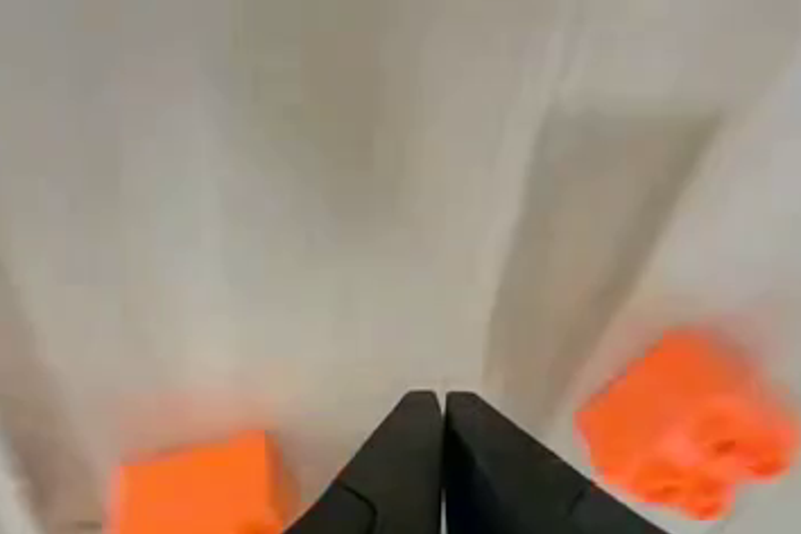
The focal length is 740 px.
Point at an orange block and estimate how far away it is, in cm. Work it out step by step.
Pixel: (686, 426)
Endpoints: (630, 367), (736, 488)
Span in pixels = √((736 − 630)² + (488 − 367)²) = 161 px
Actual span ≈ 3.1 cm
Depth = focal length × actual span / span in pixels = 740 × 3.1 / 161 = 14.2 cm
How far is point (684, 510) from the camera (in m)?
0.150
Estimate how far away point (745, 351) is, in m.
0.161
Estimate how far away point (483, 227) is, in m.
0.126
